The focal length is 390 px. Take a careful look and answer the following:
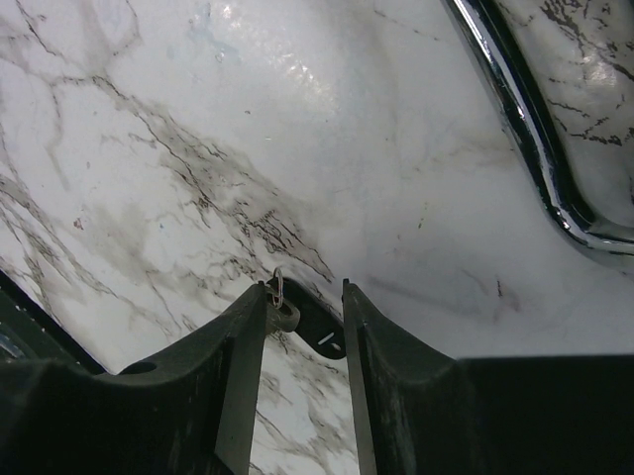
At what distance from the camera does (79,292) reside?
0.821 feet

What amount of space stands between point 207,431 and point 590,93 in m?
0.123

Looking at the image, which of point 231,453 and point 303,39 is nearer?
point 231,453

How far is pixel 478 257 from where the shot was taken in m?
0.135

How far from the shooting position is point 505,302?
13.8 cm

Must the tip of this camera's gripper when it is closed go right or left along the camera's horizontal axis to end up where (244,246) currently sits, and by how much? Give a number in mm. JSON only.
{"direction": "left", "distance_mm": 28}

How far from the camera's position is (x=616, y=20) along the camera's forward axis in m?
0.094

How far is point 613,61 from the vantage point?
0.098 m

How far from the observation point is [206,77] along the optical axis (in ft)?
0.481

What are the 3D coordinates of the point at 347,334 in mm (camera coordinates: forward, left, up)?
(135, -10, -33)

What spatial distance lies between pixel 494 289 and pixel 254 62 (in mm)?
117

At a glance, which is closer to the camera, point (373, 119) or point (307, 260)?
point (373, 119)

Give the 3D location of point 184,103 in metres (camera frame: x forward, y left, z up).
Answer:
(0.156, 0.054, 0.055)

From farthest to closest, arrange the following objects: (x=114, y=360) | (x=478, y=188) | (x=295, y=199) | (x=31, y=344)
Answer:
(x=31, y=344) > (x=114, y=360) > (x=295, y=199) > (x=478, y=188)

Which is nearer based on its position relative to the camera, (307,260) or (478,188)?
(478,188)

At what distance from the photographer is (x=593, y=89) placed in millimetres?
101

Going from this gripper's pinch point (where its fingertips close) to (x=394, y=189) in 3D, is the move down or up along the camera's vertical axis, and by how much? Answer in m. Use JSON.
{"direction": "up", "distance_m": 0.037}

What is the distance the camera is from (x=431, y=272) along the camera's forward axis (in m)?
0.144

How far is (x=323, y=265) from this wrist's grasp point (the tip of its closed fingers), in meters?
0.018

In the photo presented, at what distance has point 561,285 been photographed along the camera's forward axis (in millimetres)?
127

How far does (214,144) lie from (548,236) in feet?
0.416

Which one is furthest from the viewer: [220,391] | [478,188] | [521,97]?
[478,188]

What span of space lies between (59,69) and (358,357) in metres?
0.184

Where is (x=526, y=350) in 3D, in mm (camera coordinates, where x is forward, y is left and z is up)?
(143, -77, -41)

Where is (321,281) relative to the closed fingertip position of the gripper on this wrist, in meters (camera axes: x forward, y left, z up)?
(0.018, -0.007, 0.002)

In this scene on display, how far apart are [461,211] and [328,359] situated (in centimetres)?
9.7

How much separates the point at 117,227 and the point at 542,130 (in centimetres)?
19.8
